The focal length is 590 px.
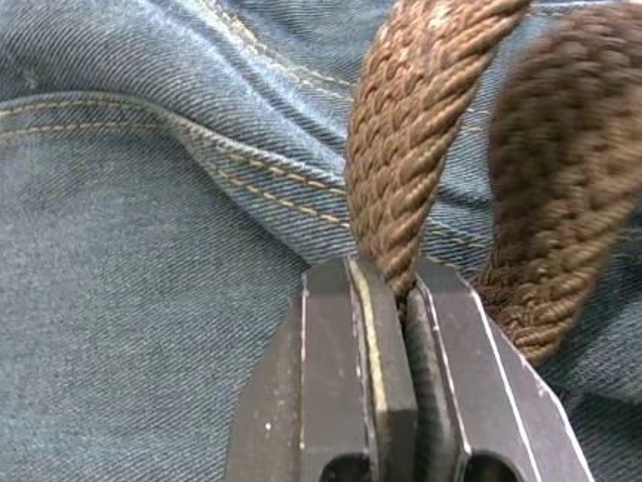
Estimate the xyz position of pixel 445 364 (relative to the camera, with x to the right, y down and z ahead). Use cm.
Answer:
(1.4, 1.4, 6.5)

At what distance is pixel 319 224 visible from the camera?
125 millimetres

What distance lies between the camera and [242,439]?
0.06 metres

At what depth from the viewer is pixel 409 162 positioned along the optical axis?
0.08m

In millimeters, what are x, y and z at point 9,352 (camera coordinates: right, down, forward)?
(-73, 26, 136)

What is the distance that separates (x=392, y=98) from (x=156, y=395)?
80mm

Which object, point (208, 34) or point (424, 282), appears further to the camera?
point (208, 34)

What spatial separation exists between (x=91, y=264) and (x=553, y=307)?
0.347 feet

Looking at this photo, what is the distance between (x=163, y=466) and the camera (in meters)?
0.12

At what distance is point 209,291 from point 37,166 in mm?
63

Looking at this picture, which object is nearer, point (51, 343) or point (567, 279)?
point (567, 279)

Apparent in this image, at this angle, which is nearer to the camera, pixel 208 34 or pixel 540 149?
pixel 540 149

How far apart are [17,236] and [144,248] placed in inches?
1.45

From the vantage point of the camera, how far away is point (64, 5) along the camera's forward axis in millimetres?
155

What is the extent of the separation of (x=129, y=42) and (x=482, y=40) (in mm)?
102

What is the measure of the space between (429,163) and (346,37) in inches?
3.44

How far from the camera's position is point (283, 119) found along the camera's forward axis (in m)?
0.14

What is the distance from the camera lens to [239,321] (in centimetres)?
12.7

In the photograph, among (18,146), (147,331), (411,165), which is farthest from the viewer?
(18,146)

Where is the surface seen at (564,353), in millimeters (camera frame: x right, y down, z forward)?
(42, 19, 98)

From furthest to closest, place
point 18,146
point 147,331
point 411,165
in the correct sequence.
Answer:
point 18,146, point 147,331, point 411,165

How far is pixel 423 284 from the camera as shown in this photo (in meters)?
0.08

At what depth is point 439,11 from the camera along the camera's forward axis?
0.08 metres
